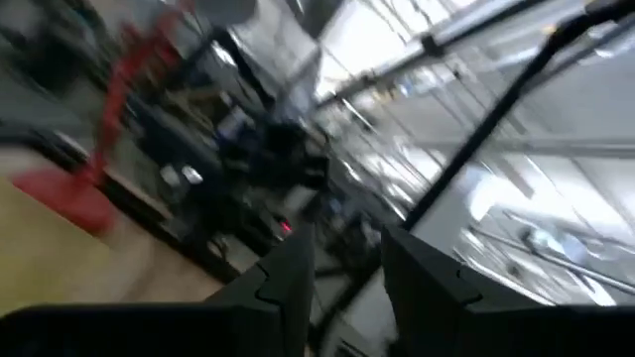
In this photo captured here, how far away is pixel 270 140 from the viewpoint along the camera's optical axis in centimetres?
53.2

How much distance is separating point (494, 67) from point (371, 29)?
118.1 centimetres

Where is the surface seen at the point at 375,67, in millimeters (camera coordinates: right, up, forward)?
(556, 1145, 3224)

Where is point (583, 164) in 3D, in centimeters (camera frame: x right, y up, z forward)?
(236.5, 15.8, 284.9)

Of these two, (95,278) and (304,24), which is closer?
(95,278)

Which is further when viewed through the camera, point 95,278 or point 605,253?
point 605,253

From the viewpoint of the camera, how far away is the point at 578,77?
222.2 cm

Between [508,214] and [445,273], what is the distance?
13.381 ft

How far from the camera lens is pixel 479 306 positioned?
56 millimetres

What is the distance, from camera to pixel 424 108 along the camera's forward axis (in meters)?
3.372

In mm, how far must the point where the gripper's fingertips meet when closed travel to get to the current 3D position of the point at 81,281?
356

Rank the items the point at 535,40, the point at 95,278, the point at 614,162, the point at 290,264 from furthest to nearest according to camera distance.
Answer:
the point at 614,162, the point at 535,40, the point at 95,278, the point at 290,264

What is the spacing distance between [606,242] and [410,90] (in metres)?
2.519

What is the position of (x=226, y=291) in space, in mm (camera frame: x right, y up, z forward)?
(-18, -21, 63)

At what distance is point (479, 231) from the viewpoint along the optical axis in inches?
144.01

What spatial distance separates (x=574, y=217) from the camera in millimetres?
3317

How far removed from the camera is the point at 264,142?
534 mm

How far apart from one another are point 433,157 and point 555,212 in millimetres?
1380

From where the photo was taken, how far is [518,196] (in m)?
3.503

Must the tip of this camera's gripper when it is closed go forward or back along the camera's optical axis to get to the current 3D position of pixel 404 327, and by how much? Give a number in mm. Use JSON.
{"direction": "back", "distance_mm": 25}

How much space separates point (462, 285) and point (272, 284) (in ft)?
0.126

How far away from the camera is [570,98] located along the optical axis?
2399 mm

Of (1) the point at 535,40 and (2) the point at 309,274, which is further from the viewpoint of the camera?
(1) the point at 535,40

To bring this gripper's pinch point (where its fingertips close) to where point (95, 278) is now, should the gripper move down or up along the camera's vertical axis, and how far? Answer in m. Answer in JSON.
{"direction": "down", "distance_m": 0.088}

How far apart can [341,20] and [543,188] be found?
2749 millimetres

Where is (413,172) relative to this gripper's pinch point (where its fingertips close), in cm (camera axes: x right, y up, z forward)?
(106.3, 13.0, 359.8)

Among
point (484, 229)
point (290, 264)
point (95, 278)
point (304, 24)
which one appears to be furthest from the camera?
point (484, 229)
